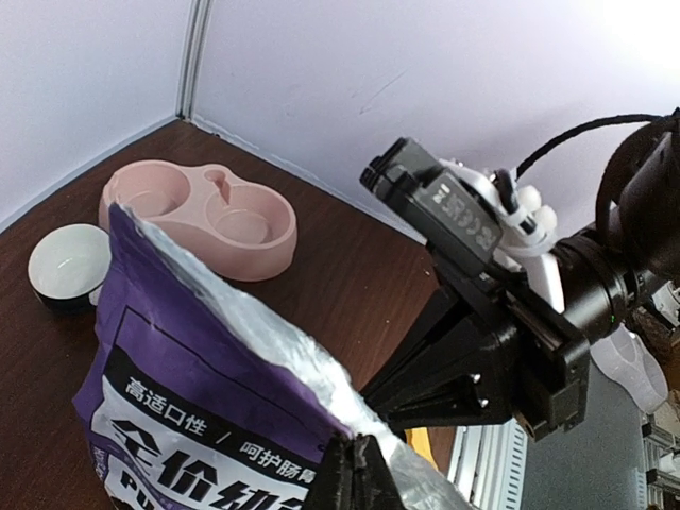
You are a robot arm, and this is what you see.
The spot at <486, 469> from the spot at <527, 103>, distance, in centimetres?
56.1 centimetres.
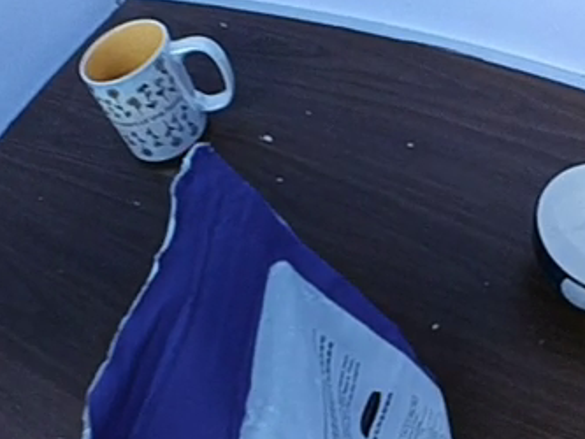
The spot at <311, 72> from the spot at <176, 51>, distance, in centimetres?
16.0 centimetres.
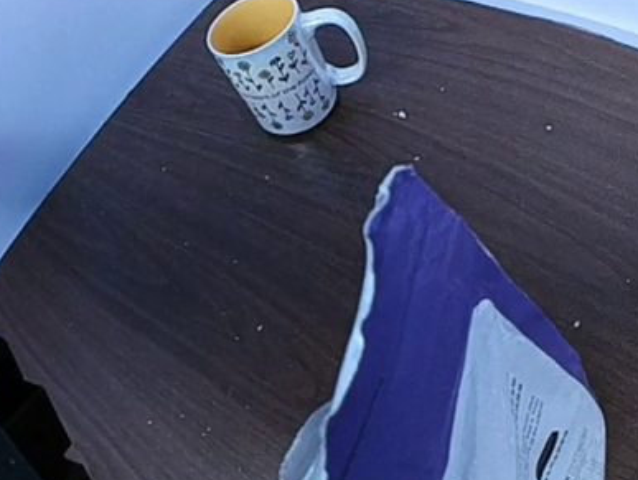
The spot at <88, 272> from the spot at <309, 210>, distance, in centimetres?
24.8 centimetres.
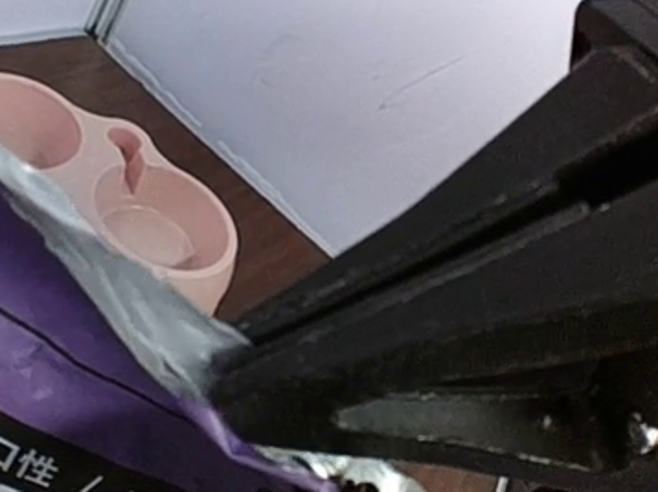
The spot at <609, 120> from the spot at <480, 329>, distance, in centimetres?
3.7 centimetres.
